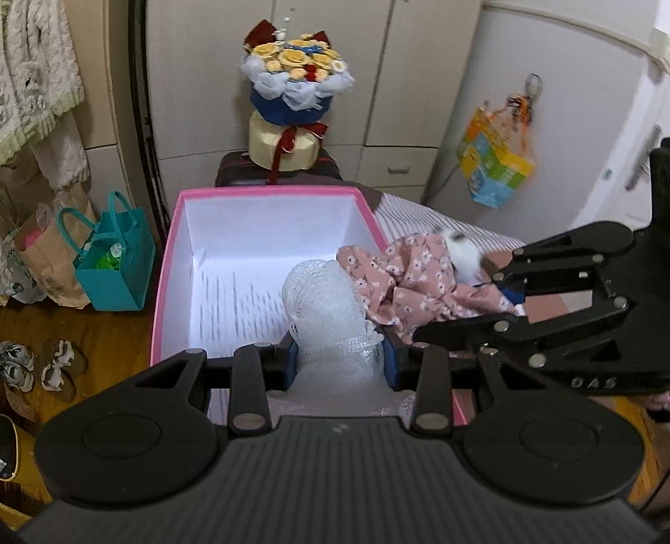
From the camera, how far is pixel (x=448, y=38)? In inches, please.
32.0 inches
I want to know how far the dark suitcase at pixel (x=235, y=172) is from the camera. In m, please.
0.797 meters
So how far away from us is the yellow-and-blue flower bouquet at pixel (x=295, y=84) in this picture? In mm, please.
570 millimeters
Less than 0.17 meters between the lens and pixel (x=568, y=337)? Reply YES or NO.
YES
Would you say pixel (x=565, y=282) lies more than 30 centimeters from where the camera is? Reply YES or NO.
NO
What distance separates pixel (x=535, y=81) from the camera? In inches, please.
26.2 inches
